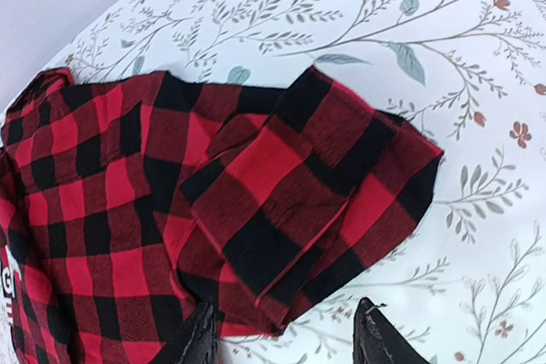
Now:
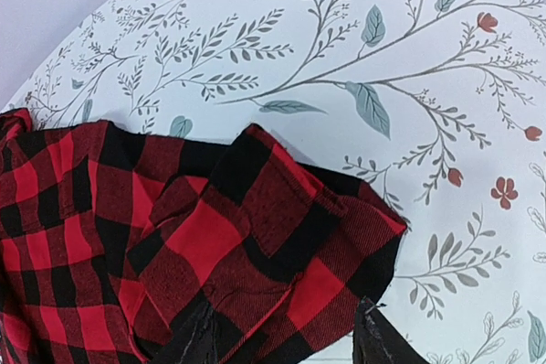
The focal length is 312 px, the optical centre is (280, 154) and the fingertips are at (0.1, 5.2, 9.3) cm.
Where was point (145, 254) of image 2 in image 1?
[202, 182]
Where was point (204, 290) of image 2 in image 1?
[264, 208]
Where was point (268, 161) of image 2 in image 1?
[329, 93]
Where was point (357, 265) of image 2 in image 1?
[404, 182]
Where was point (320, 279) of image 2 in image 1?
[373, 193]
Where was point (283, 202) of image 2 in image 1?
[345, 120]
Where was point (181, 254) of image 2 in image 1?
[240, 179]
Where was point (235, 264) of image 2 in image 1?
[297, 180]
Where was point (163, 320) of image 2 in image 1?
[215, 246]
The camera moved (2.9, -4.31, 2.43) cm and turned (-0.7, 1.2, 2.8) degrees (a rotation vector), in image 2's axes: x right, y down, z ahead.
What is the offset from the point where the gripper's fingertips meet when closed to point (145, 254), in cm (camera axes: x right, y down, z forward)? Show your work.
Match in image 1: (202, 182)
Lens distortion: too large to triangulate
Depth ≈ 17.4 cm
Right of the camera ≈ -8.3 cm
Down from the camera ≈ 6.2 cm
From the fingertips = (right, down, depth) - fingertips = (-8.3, 6.2, 17.4) - (0.1, 5.2, 9.3) = (-8.4, 1.0, 8.1) cm
Is that point where the fingertips would close? no
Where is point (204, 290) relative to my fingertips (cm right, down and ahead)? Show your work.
Match in image 1: (264, 208)
Lens distortion: too large to triangulate
Depth ≈ 15.3 cm
Right of the camera ≈ -4.0 cm
Down from the camera ≈ 7.3 cm
From the fingertips = (right, down, depth) - fingertips = (-4.0, 7.3, 15.3) - (0.1, 5.2, 9.3) = (-4.1, 2.1, 6.0) cm
Is that point where the fingertips would close? no
